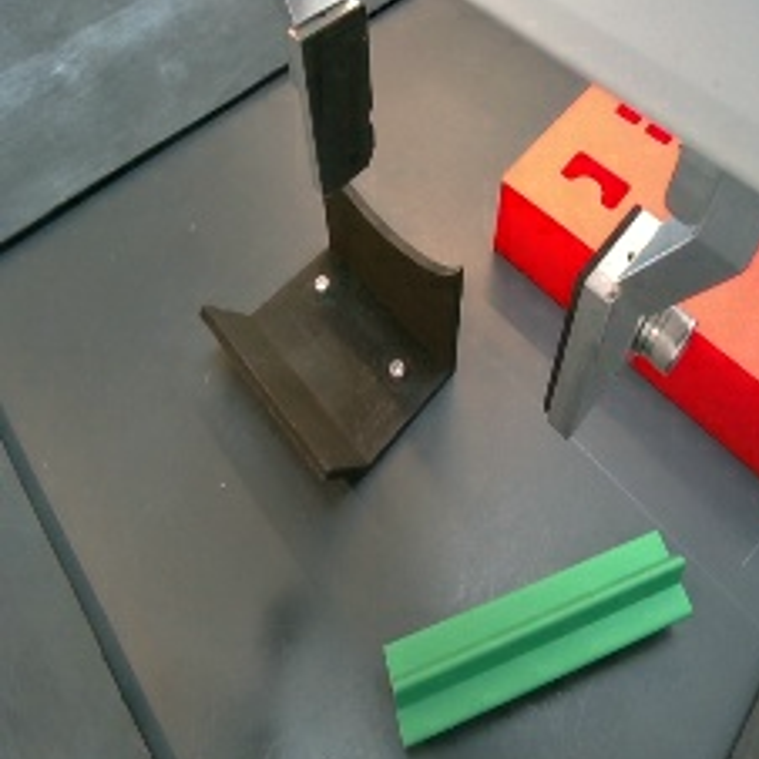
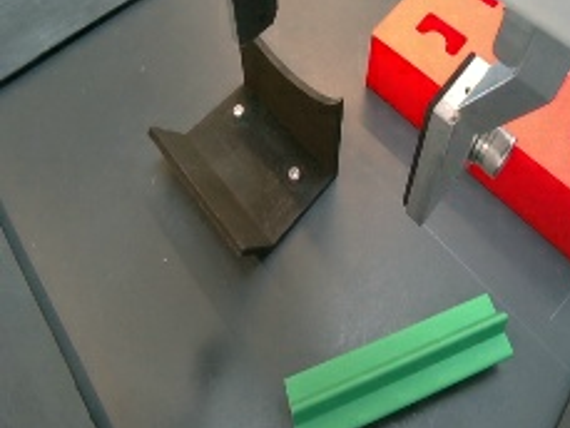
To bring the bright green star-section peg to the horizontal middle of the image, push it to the left.
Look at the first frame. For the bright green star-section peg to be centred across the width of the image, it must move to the left.
